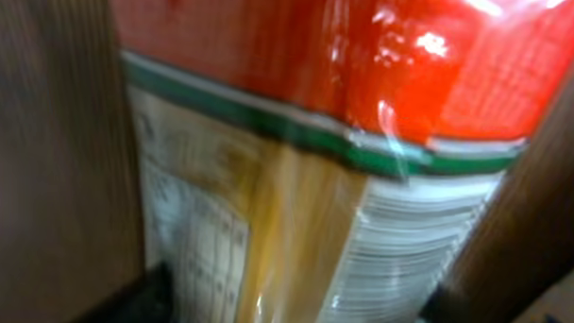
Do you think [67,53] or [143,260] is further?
[143,260]

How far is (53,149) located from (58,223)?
3.2 centimetres

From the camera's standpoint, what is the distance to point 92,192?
102mm

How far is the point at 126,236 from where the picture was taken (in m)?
0.109

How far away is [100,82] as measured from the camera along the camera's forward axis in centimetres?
8.3

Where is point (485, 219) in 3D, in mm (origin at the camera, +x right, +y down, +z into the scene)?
(58, 17, 89)

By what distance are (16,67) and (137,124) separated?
36 mm

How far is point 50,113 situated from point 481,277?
143 mm

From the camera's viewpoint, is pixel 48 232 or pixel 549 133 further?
pixel 48 232

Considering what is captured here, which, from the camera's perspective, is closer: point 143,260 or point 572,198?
point 572,198

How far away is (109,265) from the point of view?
117mm

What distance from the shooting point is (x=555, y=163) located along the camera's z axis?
0.258ft

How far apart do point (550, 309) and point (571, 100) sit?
0.061 m

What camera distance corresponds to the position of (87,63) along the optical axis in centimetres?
8.1

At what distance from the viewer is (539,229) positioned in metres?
0.088

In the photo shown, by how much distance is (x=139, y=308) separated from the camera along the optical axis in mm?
69

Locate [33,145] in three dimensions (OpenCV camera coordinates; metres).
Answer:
(-0.080, -0.005, 0.096)

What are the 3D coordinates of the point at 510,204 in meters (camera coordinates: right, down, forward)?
(0.063, 0.012, 0.086)

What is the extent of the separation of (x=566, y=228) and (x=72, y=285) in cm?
17.7

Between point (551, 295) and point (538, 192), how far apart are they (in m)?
0.034

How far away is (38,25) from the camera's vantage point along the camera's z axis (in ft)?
0.257
